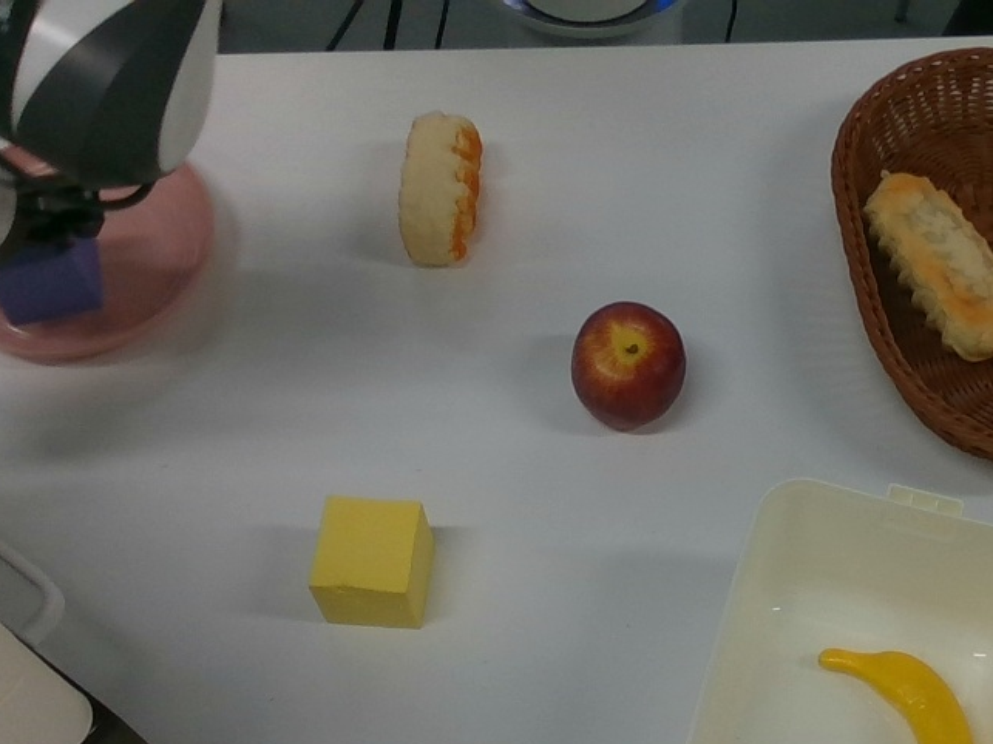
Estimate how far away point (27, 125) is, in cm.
62.8
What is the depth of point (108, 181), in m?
0.652
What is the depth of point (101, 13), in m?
0.613
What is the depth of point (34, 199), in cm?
79.7
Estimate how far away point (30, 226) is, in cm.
79.0
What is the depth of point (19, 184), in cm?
78.0
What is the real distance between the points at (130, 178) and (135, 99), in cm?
4.7
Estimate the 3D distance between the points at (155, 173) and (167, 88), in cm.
4.8
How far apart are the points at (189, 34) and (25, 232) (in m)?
0.218
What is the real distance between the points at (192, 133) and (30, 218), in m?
0.191
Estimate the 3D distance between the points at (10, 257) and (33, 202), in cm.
3.5
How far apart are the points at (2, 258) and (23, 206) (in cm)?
3.2
